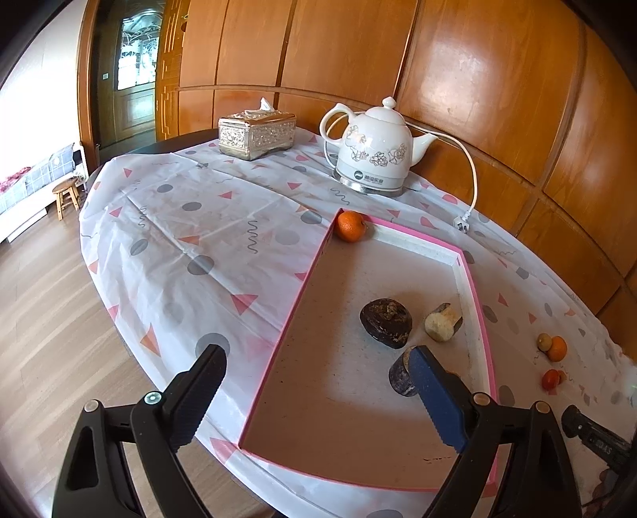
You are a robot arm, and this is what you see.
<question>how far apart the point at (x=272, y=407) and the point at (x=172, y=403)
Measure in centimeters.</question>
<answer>10.4cm</answer>
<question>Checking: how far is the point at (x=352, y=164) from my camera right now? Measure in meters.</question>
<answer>0.419m</answer>
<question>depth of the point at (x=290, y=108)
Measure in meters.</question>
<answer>0.604m</answer>
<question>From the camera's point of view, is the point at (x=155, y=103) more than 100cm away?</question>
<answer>Yes</answer>
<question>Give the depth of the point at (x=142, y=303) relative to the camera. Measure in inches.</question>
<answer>8.0in</answer>
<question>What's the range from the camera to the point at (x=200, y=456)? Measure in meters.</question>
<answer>0.141m</answer>
